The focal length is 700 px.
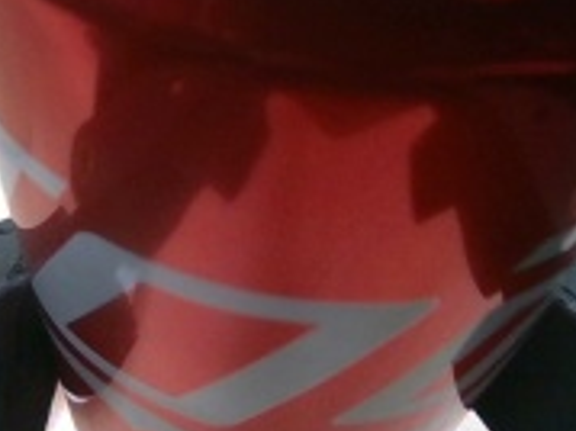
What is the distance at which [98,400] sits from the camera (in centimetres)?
7.5

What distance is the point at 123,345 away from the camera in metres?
0.065

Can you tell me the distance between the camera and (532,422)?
0.086 metres

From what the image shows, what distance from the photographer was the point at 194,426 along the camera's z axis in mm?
70

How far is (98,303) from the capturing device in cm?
6.2

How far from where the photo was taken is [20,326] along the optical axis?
0.254 feet

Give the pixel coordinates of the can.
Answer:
[320,143]

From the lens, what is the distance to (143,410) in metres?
0.071
